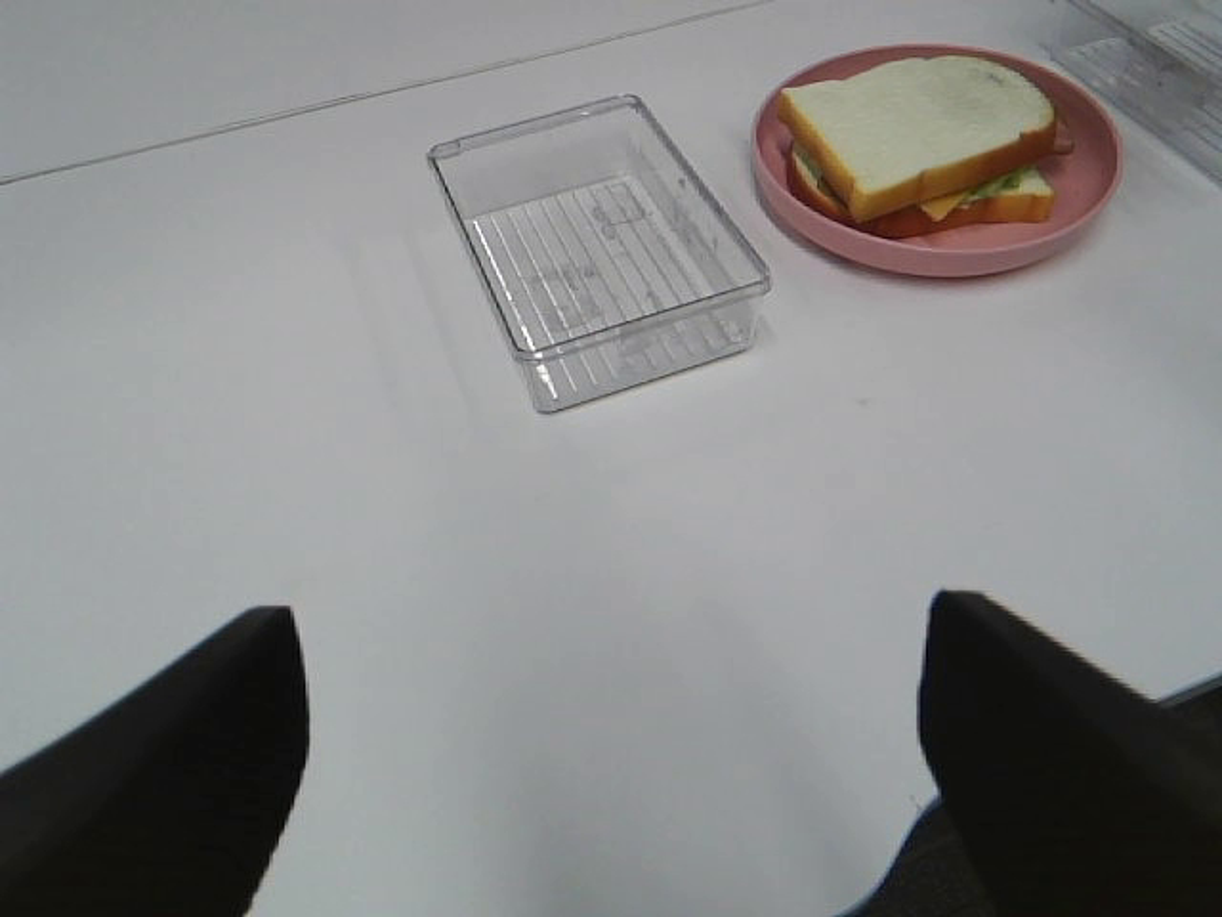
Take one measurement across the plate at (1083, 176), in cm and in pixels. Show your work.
Physical size: about 20.4 cm
Edges: (753, 160), (1119, 160)
Apparent size = 1119 - 753 = 366 px
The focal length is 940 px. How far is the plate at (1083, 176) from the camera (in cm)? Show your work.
Depth = focal length * physical size / apparent size = 940 * 20.4 / 366 = 52.4 cm
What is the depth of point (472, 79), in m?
0.69
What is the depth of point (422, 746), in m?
0.37
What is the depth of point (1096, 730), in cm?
8.4
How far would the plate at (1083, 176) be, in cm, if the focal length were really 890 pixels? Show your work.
Depth = focal length * physical size / apparent size = 890 * 20.4 / 366 = 49.6 cm
